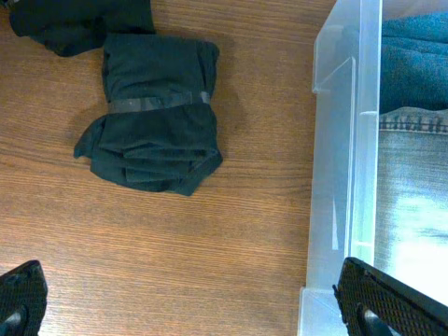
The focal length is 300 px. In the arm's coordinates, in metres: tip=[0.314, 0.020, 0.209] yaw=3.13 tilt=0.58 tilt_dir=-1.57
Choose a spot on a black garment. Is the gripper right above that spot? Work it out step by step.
Black garment: at (151, 149)
Spot straight below the gripper: (195, 228)
Offset right in the image ≈ -0.041 m
Offset up in the image ≈ 0.075 m
Image right, in the arm's axes = (cos(yaw), sin(yaw)) = (cos(3.13), sin(3.13)) = (-1.000, 0.012)
Image up, in the arm's axes = (-sin(yaw), cos(yaw)) = (-0.012, -1.000)
Move = offset right × image right + offset up × image up = -0.041 × (-1.000, 0.012) + 0.075 × (-0.012, -1.000) = (0.040, -0.075) m
Goal = tip + move = (0.314, 0.020) + (0.040, -0.075) = (0.354, -0.055) m
Length of the move = √(0.040² + (-0.075)²) = 0.085 m
Lined up (within 0.02 m)? 0.085 ≥ 0.02, so no
